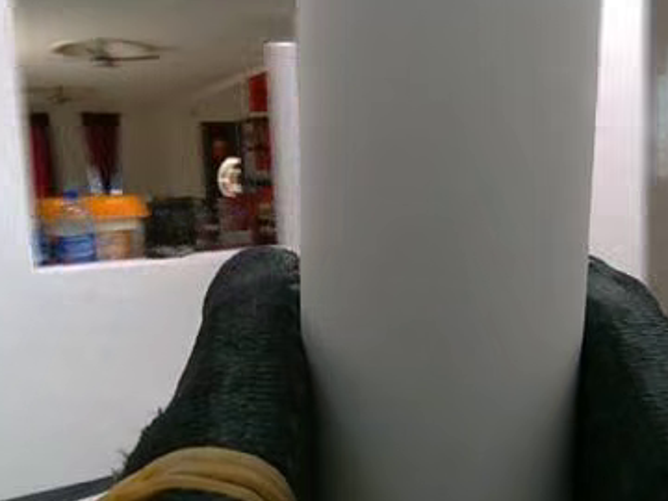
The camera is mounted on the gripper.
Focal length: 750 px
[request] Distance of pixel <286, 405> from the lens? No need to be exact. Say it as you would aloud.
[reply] Sixty-eight millimetres.
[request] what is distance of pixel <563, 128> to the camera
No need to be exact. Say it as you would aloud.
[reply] Sixty-eight millimetres.
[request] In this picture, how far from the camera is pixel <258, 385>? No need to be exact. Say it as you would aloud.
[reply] Sixty-eight millimetres.
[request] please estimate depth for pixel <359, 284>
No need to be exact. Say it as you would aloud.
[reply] Seventy millimetres.
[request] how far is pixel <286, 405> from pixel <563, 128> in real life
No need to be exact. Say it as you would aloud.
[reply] Thirty-five millimetres.
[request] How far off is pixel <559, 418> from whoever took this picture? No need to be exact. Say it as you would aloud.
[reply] Seventy-four millimetres.
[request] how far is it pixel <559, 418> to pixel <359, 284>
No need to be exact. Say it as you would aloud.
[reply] Twenty-four millimetres.
